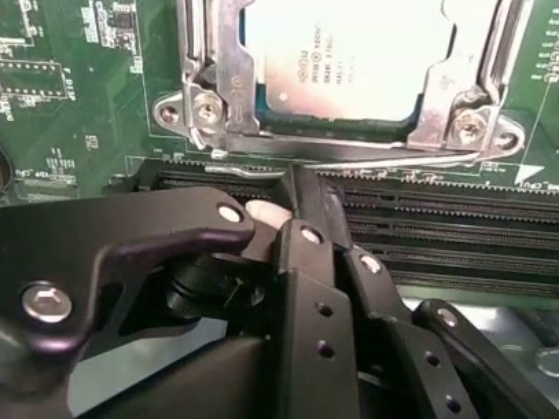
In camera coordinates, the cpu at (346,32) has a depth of 132 millimetres.
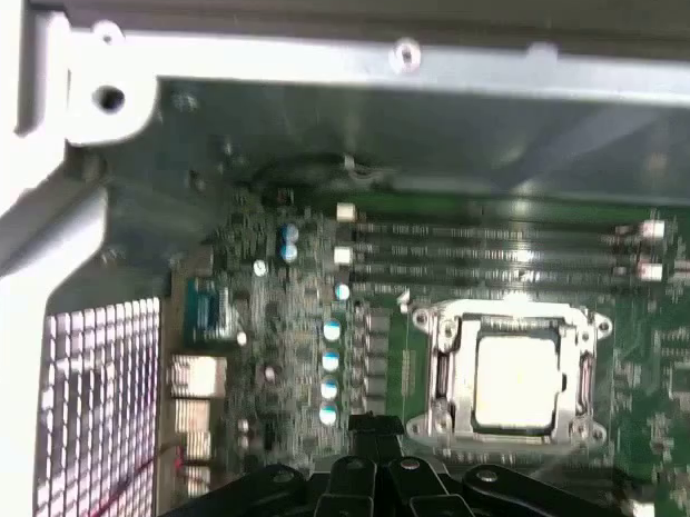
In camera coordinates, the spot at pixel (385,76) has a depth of 74 millimetres.
